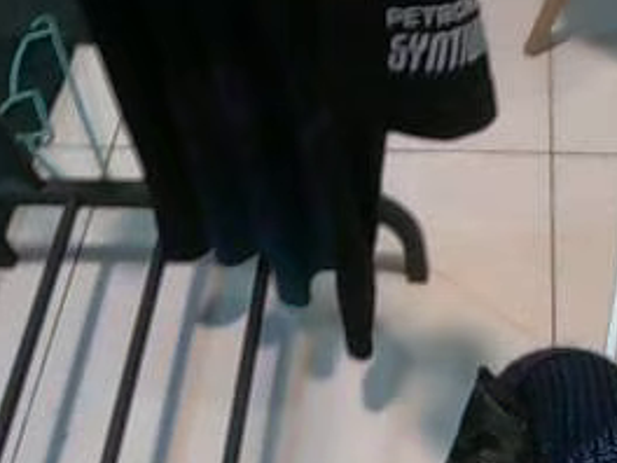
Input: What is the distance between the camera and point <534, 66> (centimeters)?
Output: 123.6 centimeters.
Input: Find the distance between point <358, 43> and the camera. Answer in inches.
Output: 22.1 inches.
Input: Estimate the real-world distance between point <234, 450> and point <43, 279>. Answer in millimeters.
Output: 293 millimeters.
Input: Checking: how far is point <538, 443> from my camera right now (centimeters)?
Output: 7.5 centimeters.
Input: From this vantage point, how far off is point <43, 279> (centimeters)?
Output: 100.4 centimeters.
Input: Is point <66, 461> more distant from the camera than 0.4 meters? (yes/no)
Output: Yes.
